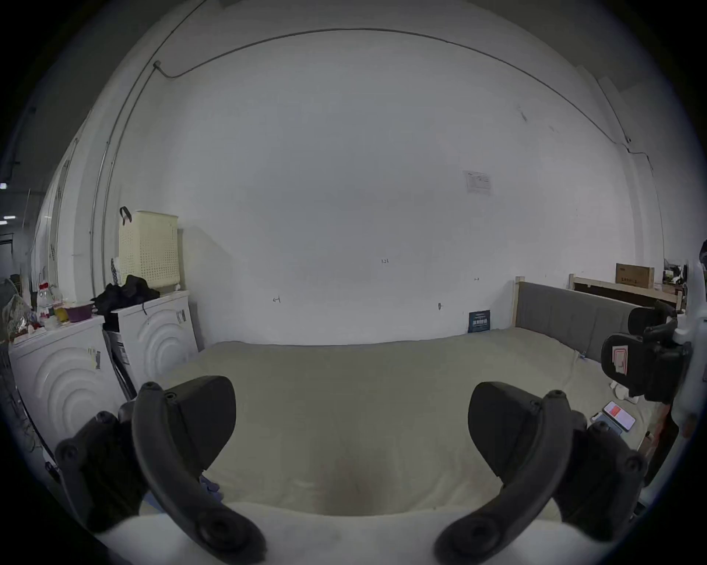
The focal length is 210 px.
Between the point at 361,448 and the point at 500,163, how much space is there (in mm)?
1806

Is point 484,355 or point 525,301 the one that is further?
point 525,301

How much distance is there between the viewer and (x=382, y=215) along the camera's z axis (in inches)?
45.26

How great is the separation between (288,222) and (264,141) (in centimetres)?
60.9

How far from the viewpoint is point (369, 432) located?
0.491 m

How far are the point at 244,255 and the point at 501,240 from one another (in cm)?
167.6

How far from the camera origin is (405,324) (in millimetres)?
1225

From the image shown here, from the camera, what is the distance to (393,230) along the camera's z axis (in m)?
1.160

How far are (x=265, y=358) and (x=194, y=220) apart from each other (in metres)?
1.043

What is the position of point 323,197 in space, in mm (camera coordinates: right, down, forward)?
(-173, -496, 1129)

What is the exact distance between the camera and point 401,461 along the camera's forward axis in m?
0.380

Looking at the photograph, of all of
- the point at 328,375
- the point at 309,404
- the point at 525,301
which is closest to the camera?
the point at 309,404

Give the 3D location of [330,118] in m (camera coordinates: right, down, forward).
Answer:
(-0.150, -1.058, 1.061)

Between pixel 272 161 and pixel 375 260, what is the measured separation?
2.920 ft

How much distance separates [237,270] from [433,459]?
1.324m

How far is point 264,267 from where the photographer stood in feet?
3.850

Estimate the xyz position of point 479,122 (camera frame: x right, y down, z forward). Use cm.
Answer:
(93.9, -120.4, 106.6)

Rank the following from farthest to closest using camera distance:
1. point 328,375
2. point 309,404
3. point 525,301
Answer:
point 525,301 > point 328,375 > point 309,404

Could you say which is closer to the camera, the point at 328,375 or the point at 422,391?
the point at 422,391

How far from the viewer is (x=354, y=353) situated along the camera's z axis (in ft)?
3.456

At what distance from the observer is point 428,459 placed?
0.371 metres

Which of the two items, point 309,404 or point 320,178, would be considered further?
point 320,178

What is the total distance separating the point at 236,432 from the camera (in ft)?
1.488
